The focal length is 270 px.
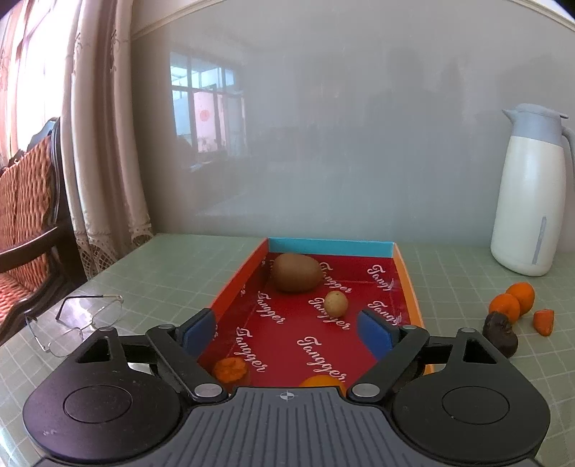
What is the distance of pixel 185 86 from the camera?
473mm

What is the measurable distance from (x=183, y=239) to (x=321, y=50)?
0.457m

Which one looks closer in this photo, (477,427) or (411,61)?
(477,427)

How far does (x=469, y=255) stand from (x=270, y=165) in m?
0.395

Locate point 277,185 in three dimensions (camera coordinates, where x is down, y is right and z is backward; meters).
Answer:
(-0.121, -0.019, -0.503)

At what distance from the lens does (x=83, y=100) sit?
39.9cm

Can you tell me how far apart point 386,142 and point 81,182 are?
631mm

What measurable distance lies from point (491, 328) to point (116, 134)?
724 mm

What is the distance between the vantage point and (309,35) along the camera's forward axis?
371mm

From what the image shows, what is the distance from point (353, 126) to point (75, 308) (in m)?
0.530

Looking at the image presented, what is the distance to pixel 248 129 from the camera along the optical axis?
18.77 inches

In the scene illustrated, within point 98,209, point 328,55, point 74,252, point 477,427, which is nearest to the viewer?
point 477,427

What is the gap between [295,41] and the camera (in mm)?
383

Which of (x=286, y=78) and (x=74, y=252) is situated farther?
(x=74, y=252)

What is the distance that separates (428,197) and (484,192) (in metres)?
0.116

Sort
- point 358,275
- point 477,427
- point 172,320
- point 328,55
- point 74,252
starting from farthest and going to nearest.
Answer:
point 74,252 → point 328,55 → point 358,275 → point 172,320 → point 477,427

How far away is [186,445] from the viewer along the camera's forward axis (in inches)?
1.60

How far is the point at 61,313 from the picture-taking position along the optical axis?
281 millimetres

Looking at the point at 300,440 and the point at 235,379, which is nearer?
the point at 300,440

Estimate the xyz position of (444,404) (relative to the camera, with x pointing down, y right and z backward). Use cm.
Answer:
(3.8, 3.9, -5.0)

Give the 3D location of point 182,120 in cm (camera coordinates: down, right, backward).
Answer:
(-27.7, -22.6, -50.6)

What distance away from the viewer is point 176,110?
499 millimetres

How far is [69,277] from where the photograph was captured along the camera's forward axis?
1.844 ft
